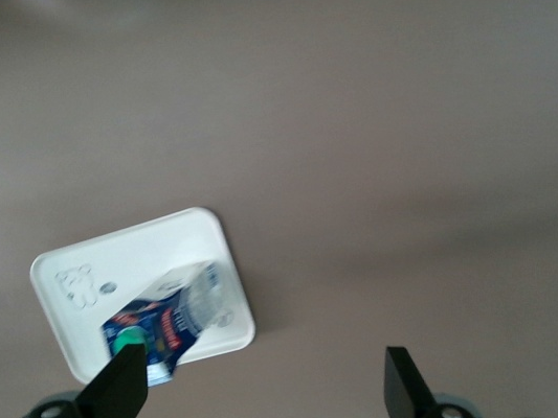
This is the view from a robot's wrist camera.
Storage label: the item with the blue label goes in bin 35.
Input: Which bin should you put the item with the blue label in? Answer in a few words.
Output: Bin 35
Input: Work out how far the spot at (98, 201) is from the camera's viewpoint. Use a full sentence.
Output: From the viewpoint of this photo, the spot at (98, 201) is 23.7 inches away.
Input: Please report the distance between the lens and the spot at (529, 141). Use a full sentence.
Output: The z-distance from the camera to the spot at (529, 141) is 19.7 inches.
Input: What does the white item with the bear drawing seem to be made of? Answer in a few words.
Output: White plastic
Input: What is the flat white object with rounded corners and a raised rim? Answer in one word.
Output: Tray
Input: i need the depth for the tray located at (86, 286)
Use a full sentence.
Output: From the lens, the tray located at (86, 286) is about 24.8 inches away.
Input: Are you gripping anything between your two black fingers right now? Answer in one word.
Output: No
